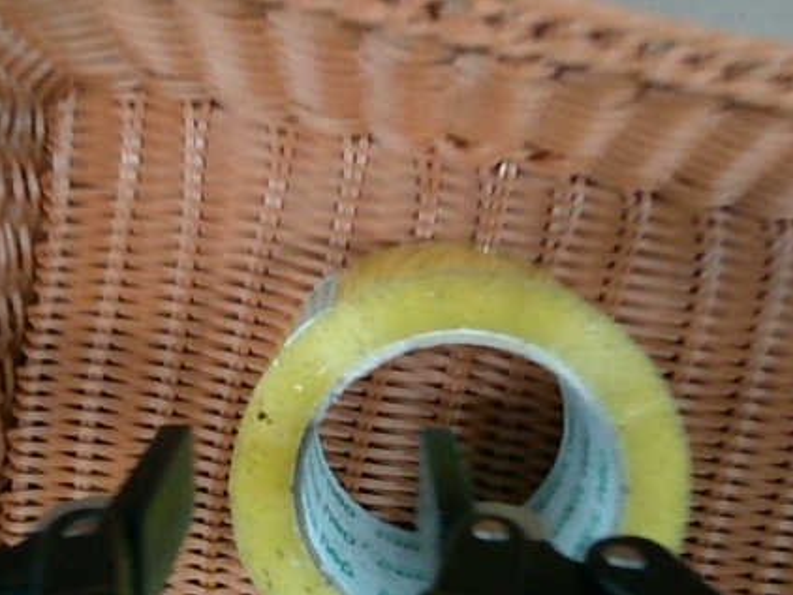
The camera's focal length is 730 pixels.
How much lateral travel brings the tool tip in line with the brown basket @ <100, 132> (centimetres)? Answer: Roughly 6.7 centimetres to the left.
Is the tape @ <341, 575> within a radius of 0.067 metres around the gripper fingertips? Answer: yes
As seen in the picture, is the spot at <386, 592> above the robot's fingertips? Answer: No.
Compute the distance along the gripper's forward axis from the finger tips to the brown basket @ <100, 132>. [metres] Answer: 0.068 metres in the pointing direction.
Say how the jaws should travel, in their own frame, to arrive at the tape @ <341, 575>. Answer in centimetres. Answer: Move 0.8 centimetres to the right, 3.3 centimetres down and 2.0 centimetres forward.
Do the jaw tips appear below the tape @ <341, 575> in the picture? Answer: No.
